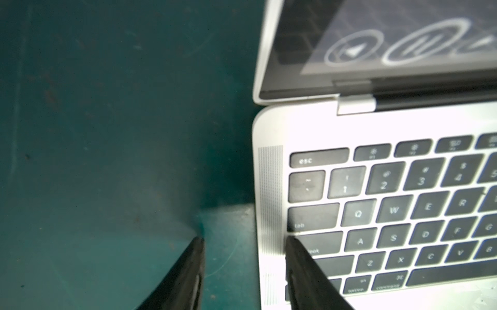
(1) In this image, is the silver laptop at (375, 128) less than 2 in from the tips of the fingers? (yes/no)
Solution: No.
